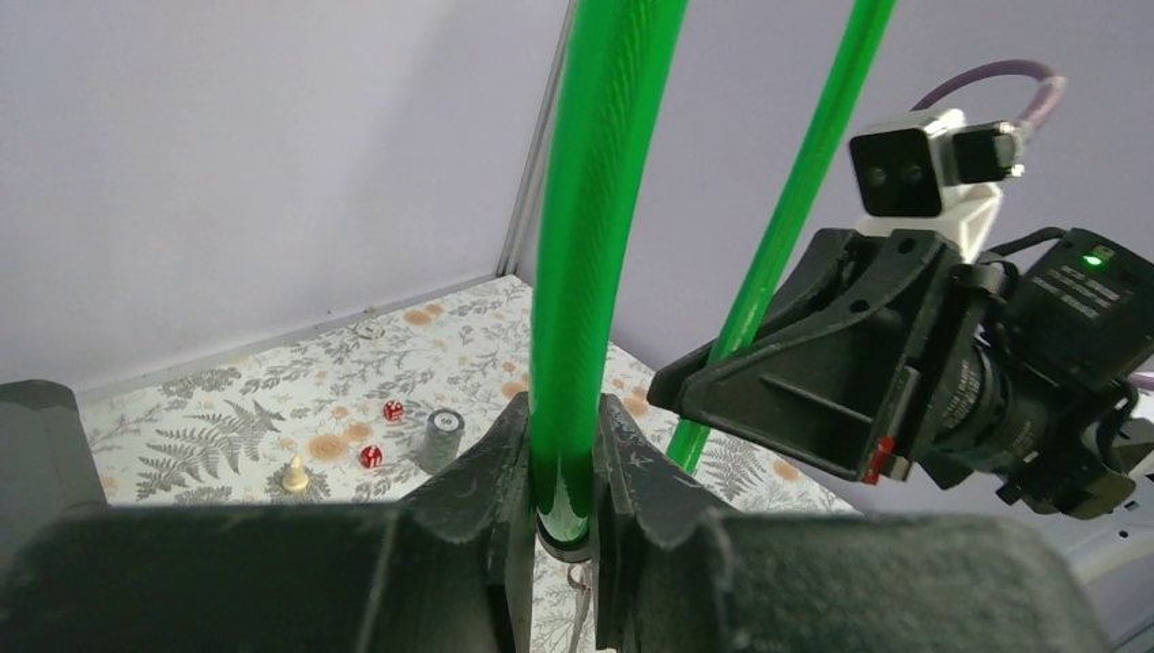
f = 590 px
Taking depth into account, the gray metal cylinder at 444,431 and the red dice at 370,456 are 3.5in apart.
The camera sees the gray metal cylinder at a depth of 24.8in.
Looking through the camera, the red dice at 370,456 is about 25.1in away.
